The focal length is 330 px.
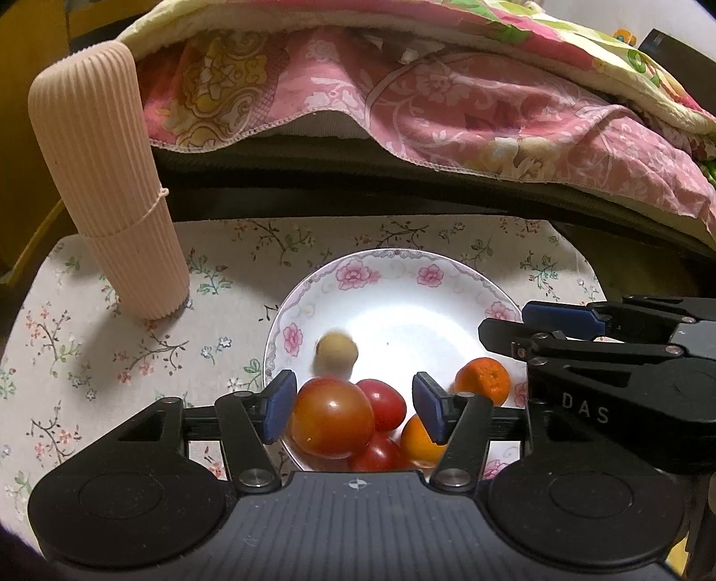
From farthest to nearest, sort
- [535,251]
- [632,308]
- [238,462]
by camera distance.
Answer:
[535,251] → [632,308] → [238,462]

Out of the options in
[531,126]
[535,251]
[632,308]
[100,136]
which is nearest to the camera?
[100,136]

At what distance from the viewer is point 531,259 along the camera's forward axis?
11.55 inches

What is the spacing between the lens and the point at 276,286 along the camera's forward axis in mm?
255

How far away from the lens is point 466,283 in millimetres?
243

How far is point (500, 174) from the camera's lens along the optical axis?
218 millimetres

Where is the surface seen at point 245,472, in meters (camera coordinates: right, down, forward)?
(-0.024, 0.037, 0.062)

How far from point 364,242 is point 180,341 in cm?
16.4

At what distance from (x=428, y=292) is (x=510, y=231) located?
10.4cm

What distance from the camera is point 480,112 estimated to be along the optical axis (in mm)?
210

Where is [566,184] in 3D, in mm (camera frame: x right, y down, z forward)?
(209, -117, 271)

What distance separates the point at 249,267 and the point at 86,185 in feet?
0.509

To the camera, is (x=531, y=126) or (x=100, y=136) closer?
(x=100, y=136)

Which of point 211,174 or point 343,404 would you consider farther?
point 211,174

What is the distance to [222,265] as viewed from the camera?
259 mm

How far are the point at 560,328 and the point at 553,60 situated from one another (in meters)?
0.239

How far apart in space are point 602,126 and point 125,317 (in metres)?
0.454

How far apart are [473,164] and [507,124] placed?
55 millimetres

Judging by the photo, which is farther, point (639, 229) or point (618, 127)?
point (639, 229)

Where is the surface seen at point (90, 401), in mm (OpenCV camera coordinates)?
(-189, 71, 173)

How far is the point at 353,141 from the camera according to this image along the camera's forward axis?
0.241 metres

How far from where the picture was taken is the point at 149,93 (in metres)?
0.167

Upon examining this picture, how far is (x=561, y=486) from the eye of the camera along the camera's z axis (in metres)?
0.050
